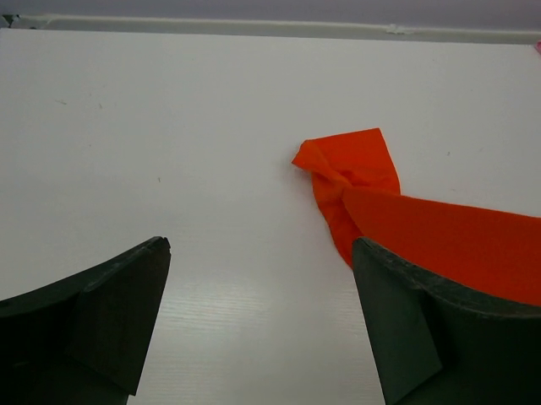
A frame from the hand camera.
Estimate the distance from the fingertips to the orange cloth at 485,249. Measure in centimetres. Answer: 30.6 centimeters
